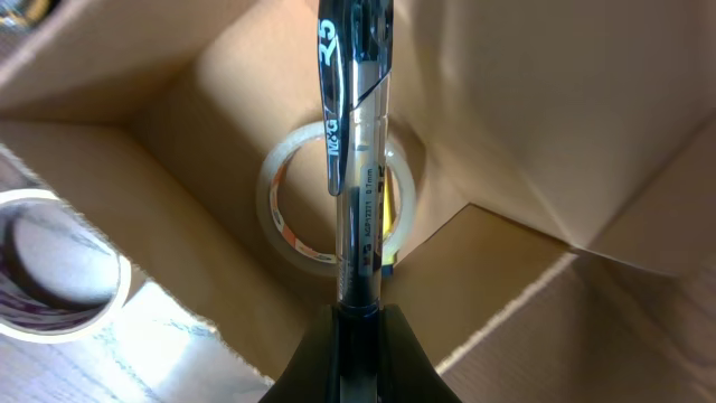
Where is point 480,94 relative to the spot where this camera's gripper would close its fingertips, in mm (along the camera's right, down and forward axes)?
(48, -75, 44)

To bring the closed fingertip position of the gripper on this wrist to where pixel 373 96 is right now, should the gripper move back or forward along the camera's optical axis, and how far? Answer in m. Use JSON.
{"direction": "back", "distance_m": 0.026}

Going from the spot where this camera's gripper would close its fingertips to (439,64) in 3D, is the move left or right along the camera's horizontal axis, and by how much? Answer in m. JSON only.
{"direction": "right", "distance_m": 0.032}

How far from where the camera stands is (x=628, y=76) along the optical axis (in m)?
0.147

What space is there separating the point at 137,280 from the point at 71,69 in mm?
145

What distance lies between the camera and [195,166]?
0.221 metres

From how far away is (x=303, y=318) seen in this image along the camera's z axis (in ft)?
0.744

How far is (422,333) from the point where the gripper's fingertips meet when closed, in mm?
96

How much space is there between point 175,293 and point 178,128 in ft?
0.391

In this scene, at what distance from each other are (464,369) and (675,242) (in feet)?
0.618

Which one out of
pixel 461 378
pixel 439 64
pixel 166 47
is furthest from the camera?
pixel 461 378

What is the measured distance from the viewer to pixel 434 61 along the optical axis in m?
0.137

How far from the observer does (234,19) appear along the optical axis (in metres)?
0.203

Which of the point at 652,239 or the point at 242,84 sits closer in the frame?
the point at 652,239

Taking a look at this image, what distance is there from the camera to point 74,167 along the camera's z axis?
139 millimetres

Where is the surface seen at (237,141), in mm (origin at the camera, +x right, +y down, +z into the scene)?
(-71, -35, 221)

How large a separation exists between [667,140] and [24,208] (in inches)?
13.26

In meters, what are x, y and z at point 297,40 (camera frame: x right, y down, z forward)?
(-0.034, -0.094, 0.215)

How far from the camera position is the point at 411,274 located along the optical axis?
0.751ft

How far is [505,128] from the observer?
0.467ft

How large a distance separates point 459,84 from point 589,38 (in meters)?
0.057

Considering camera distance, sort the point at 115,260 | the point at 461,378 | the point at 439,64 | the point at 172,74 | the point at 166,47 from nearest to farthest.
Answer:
the point at 439,64 < the point at 166,47 < the point at 172,74 < the point at 115,260 < the point at 461,378

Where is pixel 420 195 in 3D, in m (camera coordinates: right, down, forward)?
(0.044, -0.003, 0.243)

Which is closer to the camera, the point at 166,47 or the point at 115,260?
the point at 166,47

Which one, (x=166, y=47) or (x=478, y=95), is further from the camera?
(x=166, y=47)

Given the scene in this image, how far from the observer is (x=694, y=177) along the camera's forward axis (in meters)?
0.145

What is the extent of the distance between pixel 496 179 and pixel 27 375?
31.2cm
